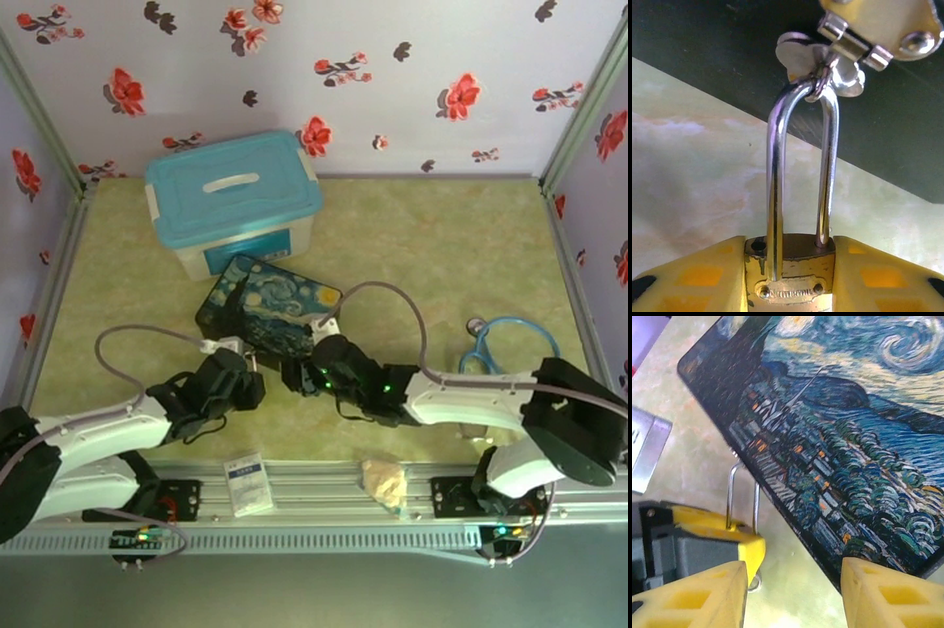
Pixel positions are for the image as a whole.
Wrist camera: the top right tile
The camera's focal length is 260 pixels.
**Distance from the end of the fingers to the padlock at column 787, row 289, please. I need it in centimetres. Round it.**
2 centimeters

